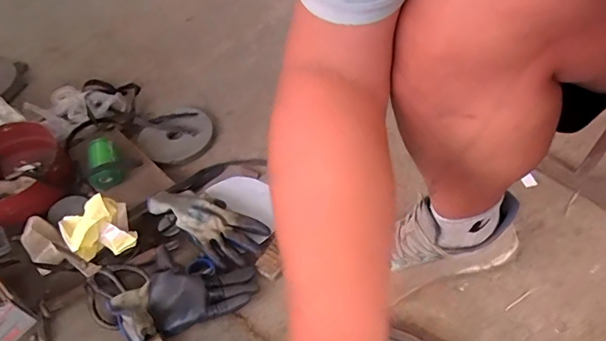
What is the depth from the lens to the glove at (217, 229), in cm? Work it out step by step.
Edge pixels: (153, 195), (259, 254)
Real size across the line of sight ≈ 21.4 cm
Size in pixels = √((259 - 153)² + (254 - 195)²) = 121 px
Focal length ≈ 440 px
Distance from the camera = focal length × real size / size in pixels = 440 × 21.4 / 121 = 77.8 cm
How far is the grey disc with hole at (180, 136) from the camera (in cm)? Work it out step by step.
Edge pixels: (136, 136), (214, 136)
Real size across the line of sight ≈ 17.0 cm
Size in pixels = 214 - 136 = 78 px
Distance from the camera = focal length × real size / size in pixels = 440 × 17.0 / 78 = 95.9 cm
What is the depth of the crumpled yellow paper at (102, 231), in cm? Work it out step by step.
Edge pixels: (61, 236), (125, 204)
Real size across the line of sight ≈ 12.2 cm
Size in pixels = √((125 - 61)² + (236 - 204)²) = 72 px
Distance from the camera = focal length × real size / size in pixels = 440 × 12.2 / 72 = 74.6 cm
